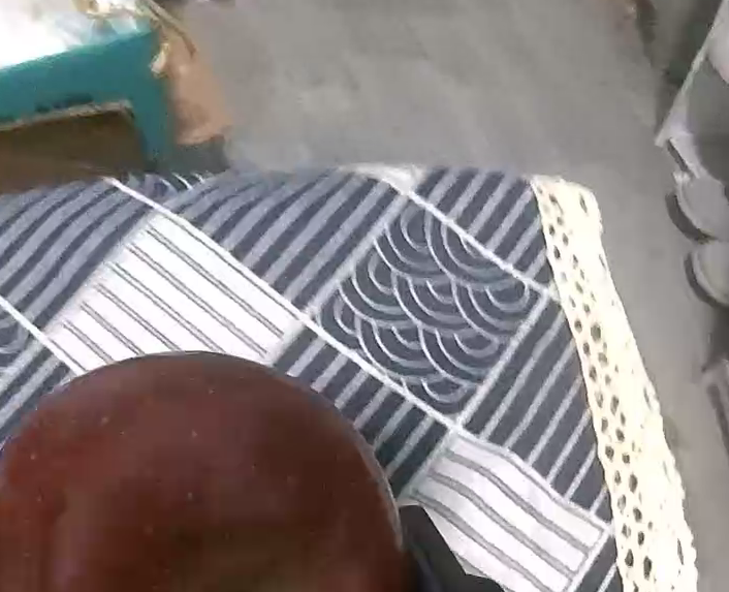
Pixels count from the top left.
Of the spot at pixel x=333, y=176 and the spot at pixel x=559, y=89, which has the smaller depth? That's the spot at pixel x=333, y=176.
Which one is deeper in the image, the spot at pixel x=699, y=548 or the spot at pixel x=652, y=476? I'd go with the spot at pixel x=699, y=548.
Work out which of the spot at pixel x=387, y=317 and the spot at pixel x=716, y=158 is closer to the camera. Going with the spot at pixel x=387, y=317.
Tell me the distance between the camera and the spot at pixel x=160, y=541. Looks like 7.0 centimetres.
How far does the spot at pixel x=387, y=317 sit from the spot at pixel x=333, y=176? It's about 6.8 centimetres.
